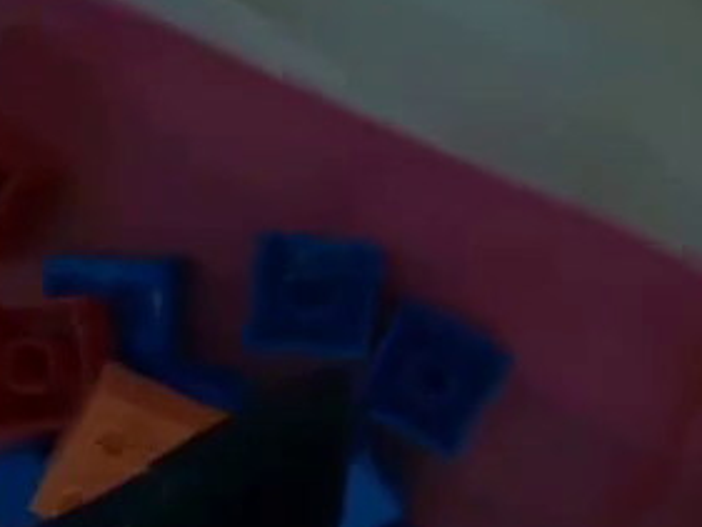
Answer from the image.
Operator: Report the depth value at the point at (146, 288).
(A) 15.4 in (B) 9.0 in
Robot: B
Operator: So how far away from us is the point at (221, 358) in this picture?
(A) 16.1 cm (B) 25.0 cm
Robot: B
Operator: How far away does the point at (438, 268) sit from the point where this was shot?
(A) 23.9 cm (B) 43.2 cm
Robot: A
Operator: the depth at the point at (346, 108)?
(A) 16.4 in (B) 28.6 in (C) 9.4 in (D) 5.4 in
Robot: C
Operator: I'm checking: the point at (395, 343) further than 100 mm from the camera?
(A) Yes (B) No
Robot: A
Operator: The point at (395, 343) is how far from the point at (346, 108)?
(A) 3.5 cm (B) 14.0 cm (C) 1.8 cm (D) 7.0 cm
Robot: D
